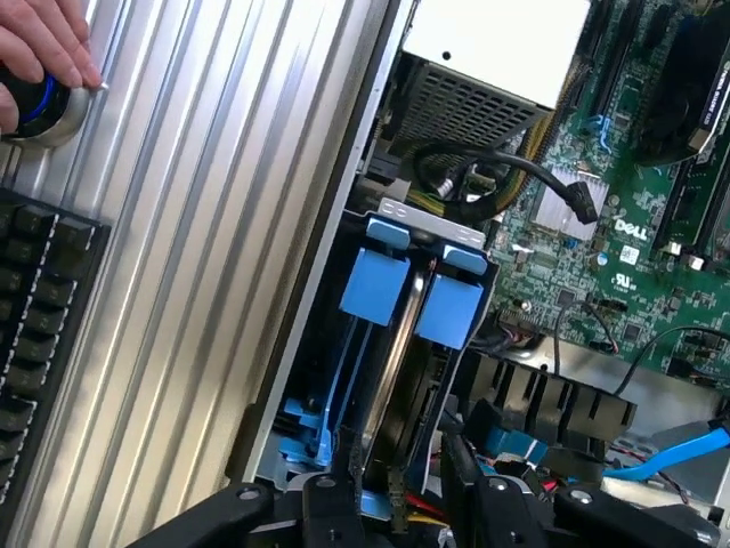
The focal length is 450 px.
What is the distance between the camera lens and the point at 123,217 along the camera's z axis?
319 mm

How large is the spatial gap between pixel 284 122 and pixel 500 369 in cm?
22.5

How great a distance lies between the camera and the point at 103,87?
313mm

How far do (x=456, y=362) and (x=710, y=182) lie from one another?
0.244 meters

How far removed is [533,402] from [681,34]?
26.4 cm

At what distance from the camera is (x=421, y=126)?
23.1 cm

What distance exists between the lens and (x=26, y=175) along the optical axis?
0.311m

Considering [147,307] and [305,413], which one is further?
[147,307]

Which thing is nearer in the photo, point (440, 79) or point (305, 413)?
point (440, 79)

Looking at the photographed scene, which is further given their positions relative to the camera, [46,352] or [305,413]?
[46,352]

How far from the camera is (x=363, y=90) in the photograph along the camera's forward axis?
0.159 m

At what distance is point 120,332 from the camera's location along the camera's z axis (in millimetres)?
324

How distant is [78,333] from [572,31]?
34.7cm

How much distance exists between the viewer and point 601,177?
1.061ft

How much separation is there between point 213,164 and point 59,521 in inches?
11.21

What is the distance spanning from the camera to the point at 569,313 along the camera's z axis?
32.9 centimetres

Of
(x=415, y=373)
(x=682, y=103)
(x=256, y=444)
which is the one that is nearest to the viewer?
(x=256, y=444)

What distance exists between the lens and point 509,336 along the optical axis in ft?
1.036

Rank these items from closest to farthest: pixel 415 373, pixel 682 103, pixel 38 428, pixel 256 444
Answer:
pixel 256 444
pixel 415 373
pixel 682 103
pixel 38 428

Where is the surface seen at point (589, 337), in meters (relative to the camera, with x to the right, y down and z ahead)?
(0.167, 0.043, 0.331)

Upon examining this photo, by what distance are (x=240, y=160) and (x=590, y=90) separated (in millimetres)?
256

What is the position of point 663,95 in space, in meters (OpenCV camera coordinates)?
(0.198, -0.122, 0.294)

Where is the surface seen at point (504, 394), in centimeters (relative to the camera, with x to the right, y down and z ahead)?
(7.8, 6.4, 25.0)
